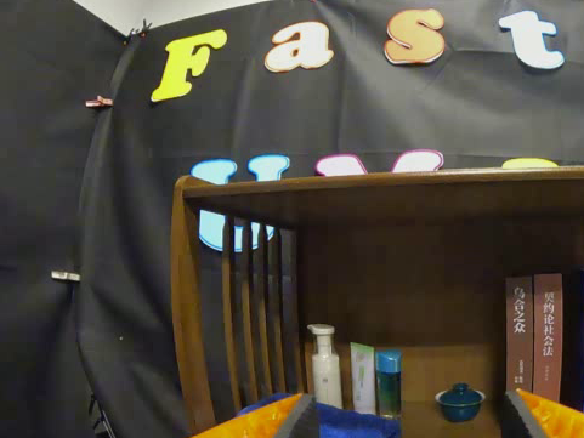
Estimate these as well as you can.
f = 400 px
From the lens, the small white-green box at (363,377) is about 0.553 metres away.
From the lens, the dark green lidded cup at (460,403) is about 0.474 metres away.
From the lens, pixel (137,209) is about 1.236 metres away.
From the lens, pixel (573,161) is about 0.851 metres away.
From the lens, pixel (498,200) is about 0.409 metres away.
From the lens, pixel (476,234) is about 0.612 metres away.
